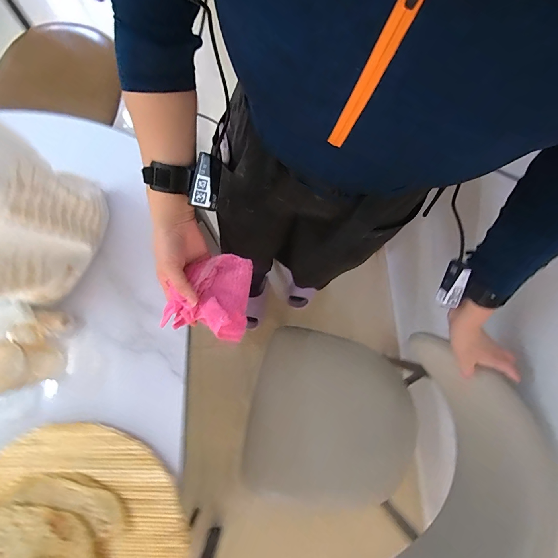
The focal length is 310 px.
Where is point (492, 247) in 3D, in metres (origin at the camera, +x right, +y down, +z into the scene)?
(0.306, -0.045, 0.449)

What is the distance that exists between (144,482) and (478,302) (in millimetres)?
604

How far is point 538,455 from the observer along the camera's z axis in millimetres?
527

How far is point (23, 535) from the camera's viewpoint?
482 millimetres

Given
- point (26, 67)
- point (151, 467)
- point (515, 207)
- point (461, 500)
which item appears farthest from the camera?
point (26, 67)

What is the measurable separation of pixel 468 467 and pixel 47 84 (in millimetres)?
1722

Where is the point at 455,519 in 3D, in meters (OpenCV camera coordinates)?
(0.340, 0.465, 0.605)

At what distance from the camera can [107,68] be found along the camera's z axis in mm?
1228

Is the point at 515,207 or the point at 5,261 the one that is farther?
the point at 5,261

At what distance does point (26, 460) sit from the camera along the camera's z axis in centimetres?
52.0

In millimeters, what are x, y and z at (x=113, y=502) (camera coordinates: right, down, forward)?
(-270, 366, 512)

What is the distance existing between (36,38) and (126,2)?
1.246 metres

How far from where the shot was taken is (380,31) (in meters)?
0.174

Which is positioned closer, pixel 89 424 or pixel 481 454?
pixel 89 424

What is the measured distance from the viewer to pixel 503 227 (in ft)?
1.420

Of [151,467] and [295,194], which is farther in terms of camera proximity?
[151,467]

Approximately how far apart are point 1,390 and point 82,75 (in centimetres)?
122.7

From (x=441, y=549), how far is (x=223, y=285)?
650 mm

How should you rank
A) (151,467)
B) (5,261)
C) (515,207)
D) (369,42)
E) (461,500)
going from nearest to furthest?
1. (369,42)
2. (515,207)
3. (5,261)
4. (151,467)
5. (461,500)

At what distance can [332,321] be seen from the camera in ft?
4.541

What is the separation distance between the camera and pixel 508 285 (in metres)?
0.441

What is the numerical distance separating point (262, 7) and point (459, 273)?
1.339 ft

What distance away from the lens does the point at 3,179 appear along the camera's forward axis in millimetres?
421
